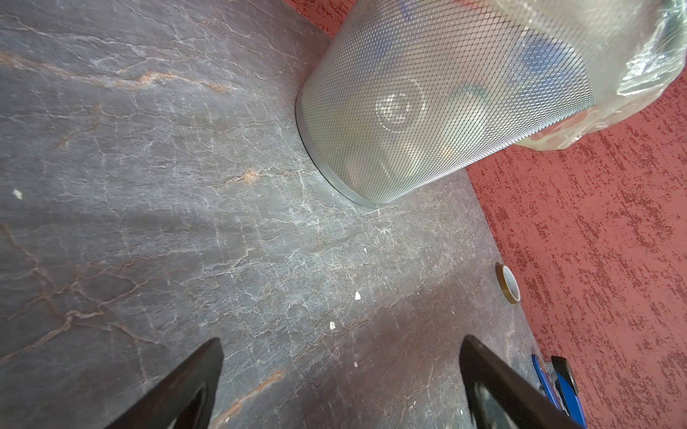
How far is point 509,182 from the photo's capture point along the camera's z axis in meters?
0.742

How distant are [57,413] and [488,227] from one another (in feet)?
2.702

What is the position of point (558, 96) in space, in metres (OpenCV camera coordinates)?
(0.169, -0.085, 0.188)

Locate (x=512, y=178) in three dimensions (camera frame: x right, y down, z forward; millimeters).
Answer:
(524, -97, 736)

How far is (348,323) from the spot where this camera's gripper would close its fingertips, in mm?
171

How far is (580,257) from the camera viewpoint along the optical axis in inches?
24.11

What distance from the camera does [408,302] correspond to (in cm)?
33.3

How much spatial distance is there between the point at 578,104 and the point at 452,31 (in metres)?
0.116

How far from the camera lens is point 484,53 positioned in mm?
183

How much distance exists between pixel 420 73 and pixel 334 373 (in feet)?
0.873

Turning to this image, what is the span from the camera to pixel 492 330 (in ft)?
1.556

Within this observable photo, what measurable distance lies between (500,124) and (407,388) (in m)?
0.277

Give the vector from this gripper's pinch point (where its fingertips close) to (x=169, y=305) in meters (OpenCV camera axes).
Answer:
(-0.115, 0.008, 0.069)

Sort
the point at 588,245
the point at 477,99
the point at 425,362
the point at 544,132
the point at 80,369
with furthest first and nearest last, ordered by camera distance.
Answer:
the point at 588,245 > the point at 425,362 > the point at 544,132 > the point at 477,99 > the point at 80,369

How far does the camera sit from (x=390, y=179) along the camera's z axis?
0.297m

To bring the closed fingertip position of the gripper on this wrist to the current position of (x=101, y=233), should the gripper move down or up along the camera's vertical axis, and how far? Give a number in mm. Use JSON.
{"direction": "up", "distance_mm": 39}

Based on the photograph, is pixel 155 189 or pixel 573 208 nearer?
pixel 155 189

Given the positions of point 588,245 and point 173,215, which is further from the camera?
point 588,245

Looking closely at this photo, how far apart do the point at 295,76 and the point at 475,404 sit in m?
0.390

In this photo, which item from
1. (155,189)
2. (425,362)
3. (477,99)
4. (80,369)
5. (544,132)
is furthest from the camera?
(425,362)

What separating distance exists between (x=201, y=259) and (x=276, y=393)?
112 mm

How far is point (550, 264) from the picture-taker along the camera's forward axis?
2.143 ft

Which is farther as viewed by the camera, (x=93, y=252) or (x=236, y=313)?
(x=236, y=313)

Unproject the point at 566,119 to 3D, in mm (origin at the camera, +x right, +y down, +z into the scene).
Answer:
(219, -85, 234)

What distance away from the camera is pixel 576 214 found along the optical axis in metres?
0.624

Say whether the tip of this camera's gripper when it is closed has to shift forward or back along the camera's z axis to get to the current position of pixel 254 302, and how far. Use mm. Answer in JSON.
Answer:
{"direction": "forward", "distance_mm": 106}

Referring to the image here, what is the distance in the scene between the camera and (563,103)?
0.637ft
